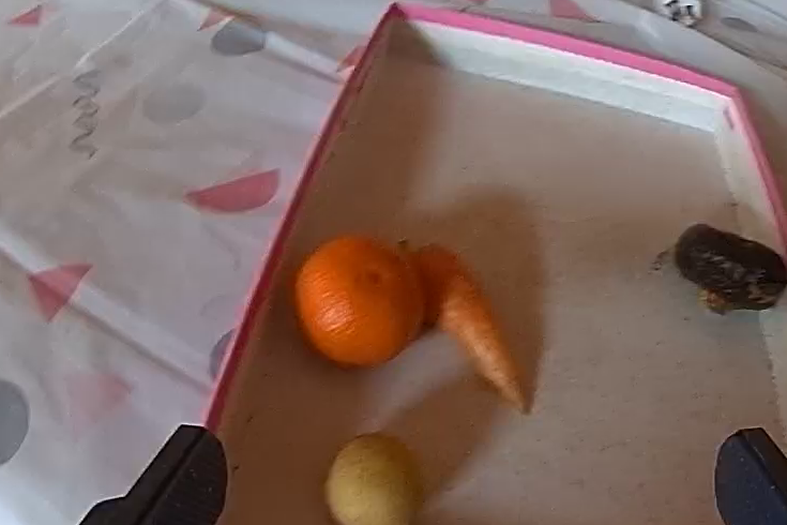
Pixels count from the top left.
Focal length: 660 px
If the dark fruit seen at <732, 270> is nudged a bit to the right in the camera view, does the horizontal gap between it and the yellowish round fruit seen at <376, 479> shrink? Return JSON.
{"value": "no"}
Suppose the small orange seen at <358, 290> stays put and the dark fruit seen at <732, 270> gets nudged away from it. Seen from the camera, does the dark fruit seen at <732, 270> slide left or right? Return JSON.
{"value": "right"}
